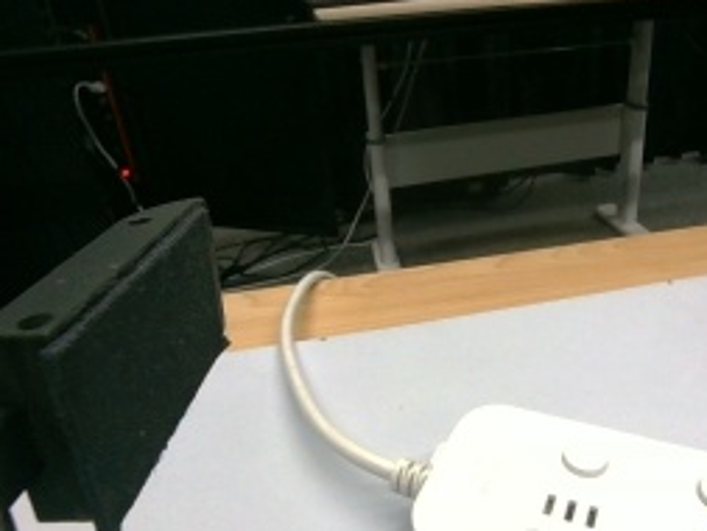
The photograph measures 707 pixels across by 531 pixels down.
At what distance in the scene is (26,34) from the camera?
1.162 meters

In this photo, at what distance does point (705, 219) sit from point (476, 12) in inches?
47.28

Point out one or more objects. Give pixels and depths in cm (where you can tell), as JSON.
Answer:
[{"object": "cable", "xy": [300, 389]}, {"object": "strip", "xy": [697, 510], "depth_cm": 17.2}]

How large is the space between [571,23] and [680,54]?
128.7 centimetres

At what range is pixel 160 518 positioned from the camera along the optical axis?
0.795 ft

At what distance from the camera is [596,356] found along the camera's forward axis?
291 mm

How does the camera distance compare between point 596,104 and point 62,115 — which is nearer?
point 62,115

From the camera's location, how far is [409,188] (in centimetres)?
205.7

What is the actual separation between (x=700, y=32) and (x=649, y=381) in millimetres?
2201

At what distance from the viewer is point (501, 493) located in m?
0.189

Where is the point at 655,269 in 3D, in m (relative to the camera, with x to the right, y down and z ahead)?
(0.203, 0.003, 0.385)

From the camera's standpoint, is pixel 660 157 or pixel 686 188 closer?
pixel 686 188

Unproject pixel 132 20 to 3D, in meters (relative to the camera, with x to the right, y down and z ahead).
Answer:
(-0.599, -0.674, 1.750)

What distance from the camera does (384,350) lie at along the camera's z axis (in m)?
0.321

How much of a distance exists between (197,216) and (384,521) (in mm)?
165

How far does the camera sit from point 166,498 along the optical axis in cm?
25.0

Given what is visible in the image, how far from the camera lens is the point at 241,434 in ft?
0.910

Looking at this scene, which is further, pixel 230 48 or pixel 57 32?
pixel 57 32
